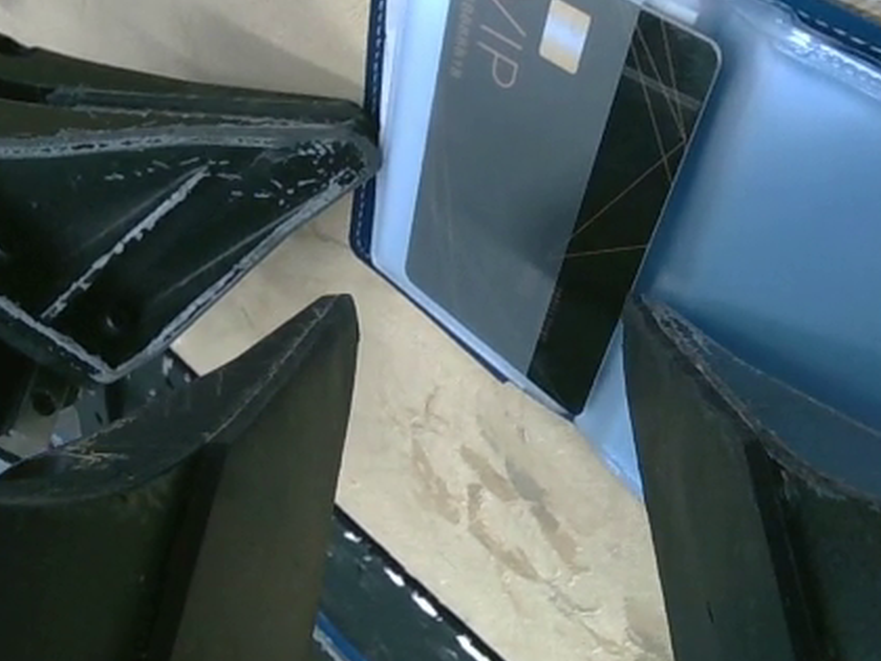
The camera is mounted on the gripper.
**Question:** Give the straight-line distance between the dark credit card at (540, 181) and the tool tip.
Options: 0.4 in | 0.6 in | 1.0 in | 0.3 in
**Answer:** 1.0 in

